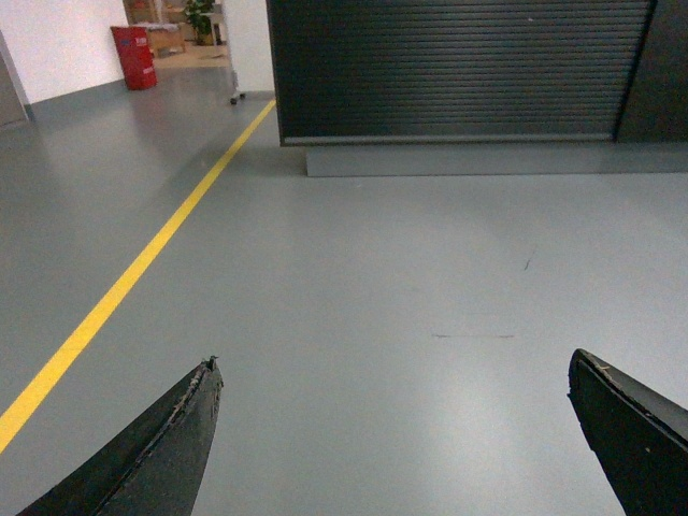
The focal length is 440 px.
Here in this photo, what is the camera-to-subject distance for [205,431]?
91mm

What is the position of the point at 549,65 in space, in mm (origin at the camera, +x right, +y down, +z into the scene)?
(696, -718, 1527)

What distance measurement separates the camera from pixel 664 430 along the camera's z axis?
0.235 ft

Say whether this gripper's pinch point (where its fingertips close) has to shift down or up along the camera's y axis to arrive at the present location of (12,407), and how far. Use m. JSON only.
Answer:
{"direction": "down", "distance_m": 0.247}

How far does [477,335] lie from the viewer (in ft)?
3.146

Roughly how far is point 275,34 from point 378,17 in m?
0.362

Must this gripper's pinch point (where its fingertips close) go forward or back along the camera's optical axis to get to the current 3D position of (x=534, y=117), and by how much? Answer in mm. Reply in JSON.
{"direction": "forward", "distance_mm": 1515}

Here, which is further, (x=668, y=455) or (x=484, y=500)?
(x=484, y=500)

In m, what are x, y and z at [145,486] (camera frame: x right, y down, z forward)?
(-0.034, 0.037, 0.071)

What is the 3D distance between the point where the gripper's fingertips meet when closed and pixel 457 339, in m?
0.887

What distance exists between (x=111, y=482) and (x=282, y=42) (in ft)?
5.501

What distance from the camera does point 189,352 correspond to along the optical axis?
0.930 m

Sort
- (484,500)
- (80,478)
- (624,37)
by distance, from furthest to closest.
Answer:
1. (624,37)
2. (484,500)
3. (80,478)

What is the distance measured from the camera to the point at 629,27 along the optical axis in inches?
57.92

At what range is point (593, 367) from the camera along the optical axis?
90 mm

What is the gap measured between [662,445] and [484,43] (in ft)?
5.525

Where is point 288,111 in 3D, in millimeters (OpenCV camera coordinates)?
(-246, -584, 1620)

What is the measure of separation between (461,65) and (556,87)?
36.2cm

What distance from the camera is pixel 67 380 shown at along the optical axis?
34.17 inches

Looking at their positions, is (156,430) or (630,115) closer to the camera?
(156,430)

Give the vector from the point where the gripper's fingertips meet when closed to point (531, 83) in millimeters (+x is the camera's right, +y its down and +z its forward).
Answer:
(634, -687, 1457)

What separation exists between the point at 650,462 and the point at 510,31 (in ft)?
5.600

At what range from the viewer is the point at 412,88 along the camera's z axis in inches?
61.77

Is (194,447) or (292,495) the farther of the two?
(292,495)

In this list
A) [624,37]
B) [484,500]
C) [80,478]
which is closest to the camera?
[80,478]

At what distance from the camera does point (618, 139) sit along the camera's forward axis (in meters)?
1.649
